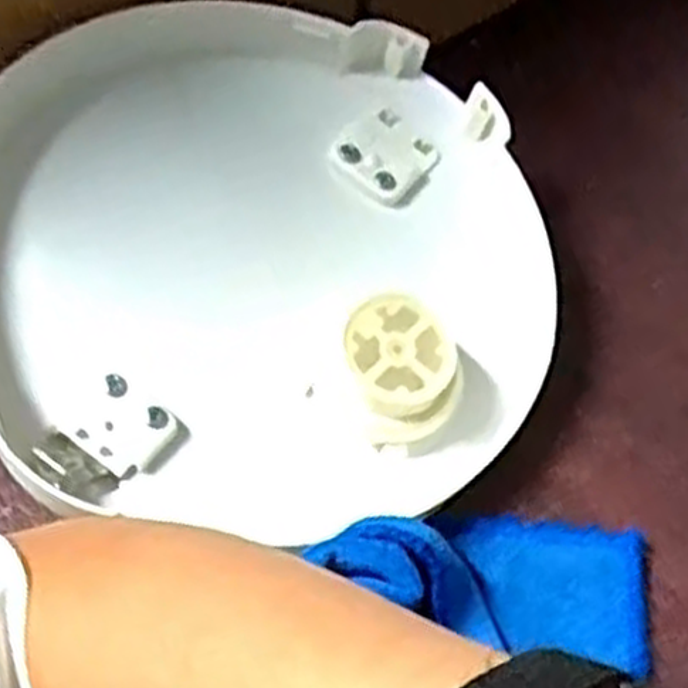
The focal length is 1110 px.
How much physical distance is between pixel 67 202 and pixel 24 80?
0.05 m

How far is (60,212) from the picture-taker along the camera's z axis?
44.0 centimetres

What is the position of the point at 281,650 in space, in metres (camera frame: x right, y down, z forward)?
(-0.013, 0.064, 0.231)

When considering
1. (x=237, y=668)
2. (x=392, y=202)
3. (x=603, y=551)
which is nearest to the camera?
(x=237, y=668)

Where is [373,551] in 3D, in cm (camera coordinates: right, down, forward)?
(0.9, 6.2, 33.2)

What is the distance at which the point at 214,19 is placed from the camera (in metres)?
0.43

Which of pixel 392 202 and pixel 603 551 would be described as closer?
pixel 603 551

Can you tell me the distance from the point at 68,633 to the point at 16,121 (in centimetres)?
21.1

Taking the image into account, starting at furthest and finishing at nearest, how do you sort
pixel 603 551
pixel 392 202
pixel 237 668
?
pixel 392 202 → pixel 603 551 → pixel 237 668

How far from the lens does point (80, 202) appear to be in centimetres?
44.2

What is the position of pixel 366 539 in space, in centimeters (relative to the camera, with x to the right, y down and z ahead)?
(0.7, 5.9, 33.4)

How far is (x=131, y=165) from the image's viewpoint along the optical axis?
446 millimetres

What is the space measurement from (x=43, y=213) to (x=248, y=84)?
0.301 feet

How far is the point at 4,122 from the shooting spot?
40.6 centimetres

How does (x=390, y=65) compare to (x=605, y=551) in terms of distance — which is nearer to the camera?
(x=605, y=551)

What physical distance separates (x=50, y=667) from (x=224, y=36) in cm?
26.1

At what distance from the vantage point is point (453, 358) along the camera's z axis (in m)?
0.38

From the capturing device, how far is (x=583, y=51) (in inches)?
20.26

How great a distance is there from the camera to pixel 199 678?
235 millimetres

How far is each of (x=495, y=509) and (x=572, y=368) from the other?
6.0cm

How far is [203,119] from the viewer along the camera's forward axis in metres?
0.45

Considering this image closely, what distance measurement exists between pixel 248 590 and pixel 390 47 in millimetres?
267

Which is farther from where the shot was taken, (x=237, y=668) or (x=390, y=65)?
(x=390, y=65)
